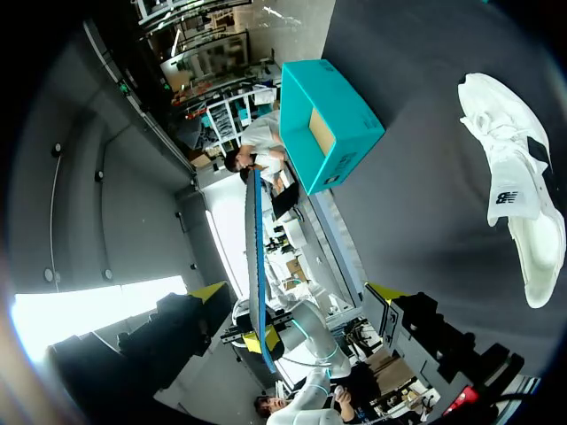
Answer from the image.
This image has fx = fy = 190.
**What distance is pixel (x=288, y=158) from the camera at? (Unit: m) A rough figure will do.**
1.4 m

**what is distance between pixel (x=220, y=107) and pixel (x=398, y=167)
(Unit: m) A rough figure will do.**
3.3 m

**Estimate the distance between the camera and pixel (x=181, y=158). (Unit: m) A rough figure will do.**
3.9 m

